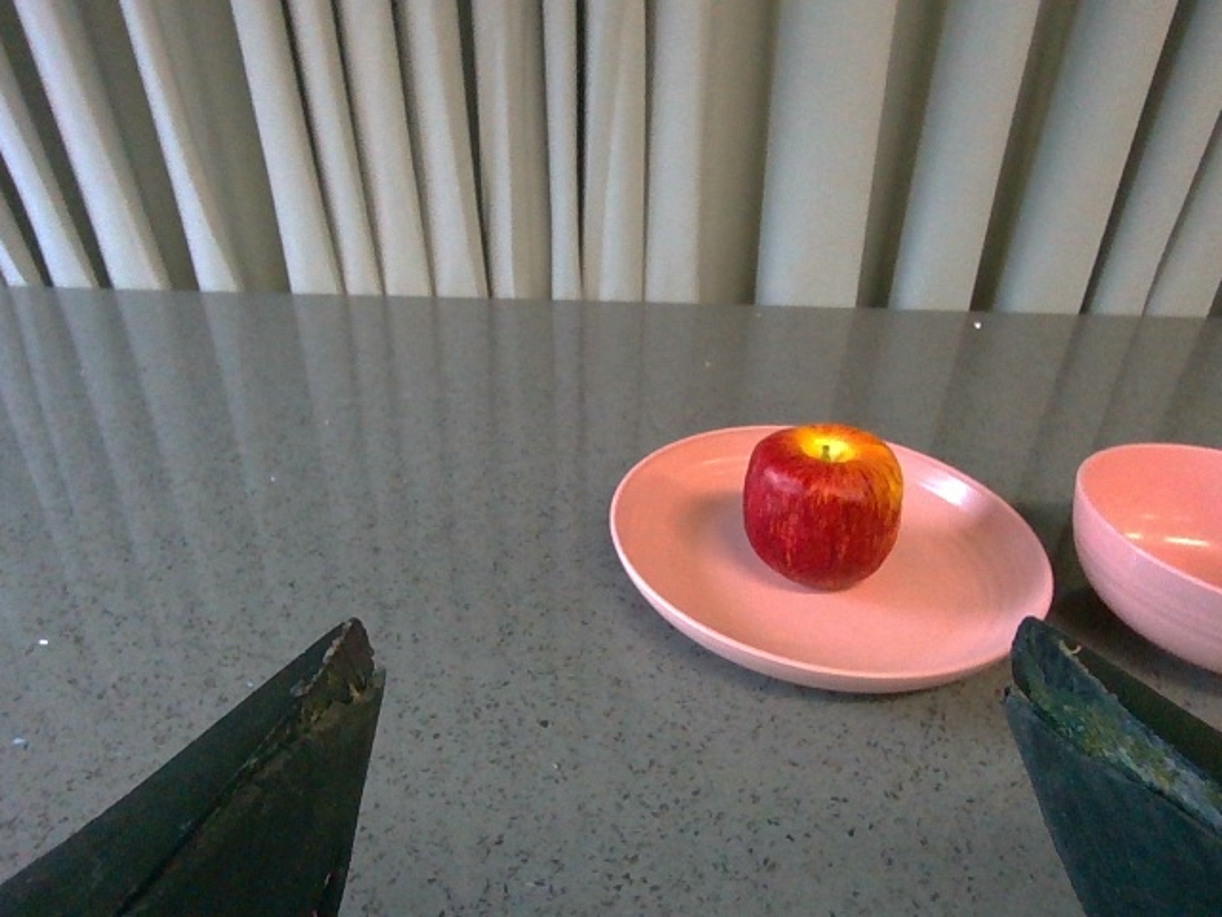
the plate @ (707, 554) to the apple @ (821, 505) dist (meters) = 0.075
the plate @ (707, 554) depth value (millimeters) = 368
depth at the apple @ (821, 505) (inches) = 12.2
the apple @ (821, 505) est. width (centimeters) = 6.6
